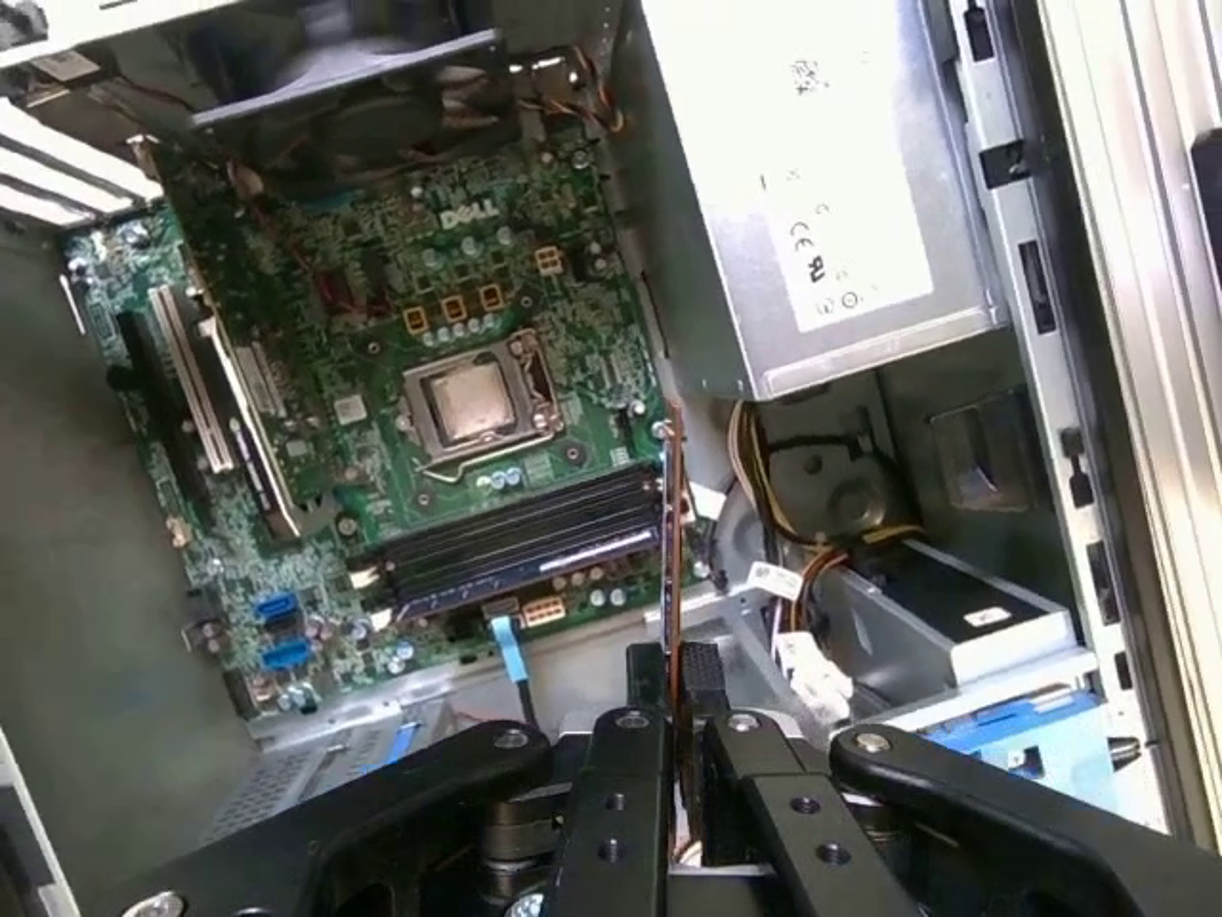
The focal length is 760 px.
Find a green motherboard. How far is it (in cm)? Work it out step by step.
Location: (430, 329)
Opposite edges: (141, 454), (640, 310)
Span in the image = √((640 - 141)² + (454 - 310)²) = 519 px
True span ≈ 24.5 cm
Depth = focal length × true span / span in the image = 760 × 24.5 / 519 = 35.9 cm
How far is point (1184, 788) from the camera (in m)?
0.233
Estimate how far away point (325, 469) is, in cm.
33.2
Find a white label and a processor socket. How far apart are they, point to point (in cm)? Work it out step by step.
White label: pixel (778, 581), depth ≈ 35.2 cm
Processor socket: pixel (482, 405), depth ≈ 35.5 cm
Difference in the image plane ≈ 16.1 cm
Depth difference = 35.5 - 35.2 = 0.3 cm
Total distance = √(difference in the image plane² + depth difference²) = √(16.1² + 0.3²) = 16.1 cm
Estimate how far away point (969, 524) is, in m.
0.312
